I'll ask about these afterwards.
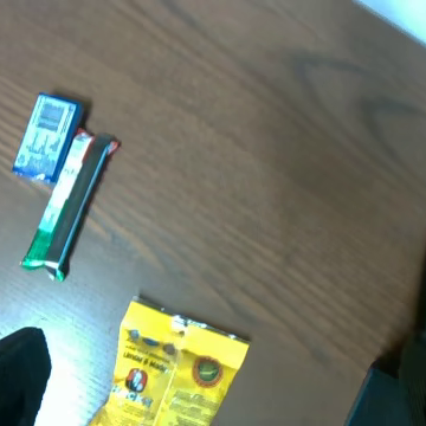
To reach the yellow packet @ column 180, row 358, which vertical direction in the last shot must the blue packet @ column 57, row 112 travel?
down
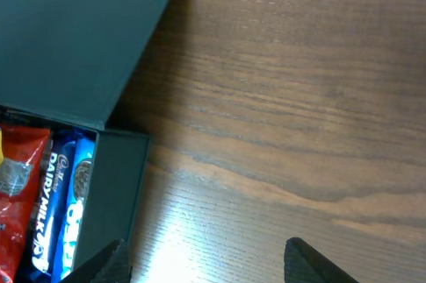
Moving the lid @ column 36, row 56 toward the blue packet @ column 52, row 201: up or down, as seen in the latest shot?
down
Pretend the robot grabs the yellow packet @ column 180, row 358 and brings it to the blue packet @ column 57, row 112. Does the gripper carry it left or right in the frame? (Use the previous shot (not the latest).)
left
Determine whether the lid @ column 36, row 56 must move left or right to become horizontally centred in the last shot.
right
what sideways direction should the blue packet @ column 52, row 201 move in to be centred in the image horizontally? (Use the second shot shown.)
right
